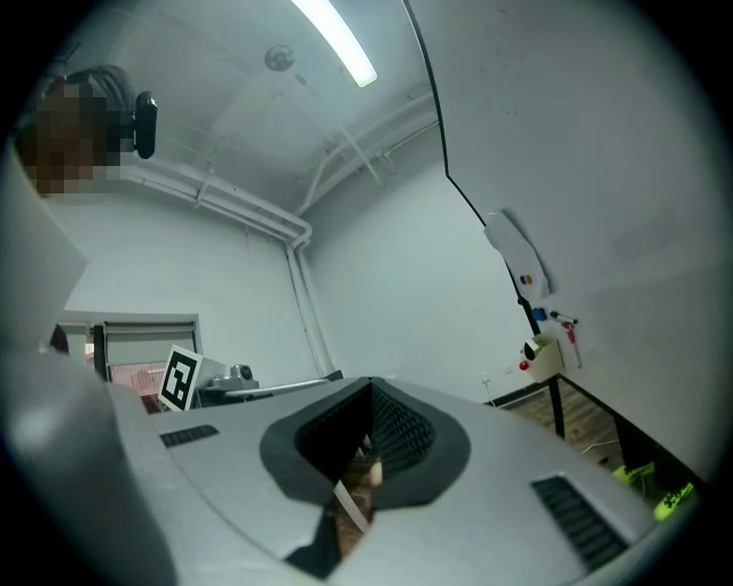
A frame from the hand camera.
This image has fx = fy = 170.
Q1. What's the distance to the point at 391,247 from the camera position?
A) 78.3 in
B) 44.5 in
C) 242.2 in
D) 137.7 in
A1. A)

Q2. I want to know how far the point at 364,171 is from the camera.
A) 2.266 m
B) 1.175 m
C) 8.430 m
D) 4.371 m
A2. A)

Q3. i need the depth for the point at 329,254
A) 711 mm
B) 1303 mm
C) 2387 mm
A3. C)

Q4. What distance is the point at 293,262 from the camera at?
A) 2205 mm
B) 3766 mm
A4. A)

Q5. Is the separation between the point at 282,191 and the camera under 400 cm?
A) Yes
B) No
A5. A)

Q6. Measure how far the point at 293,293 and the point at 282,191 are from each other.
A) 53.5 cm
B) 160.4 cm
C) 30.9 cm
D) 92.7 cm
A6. B)

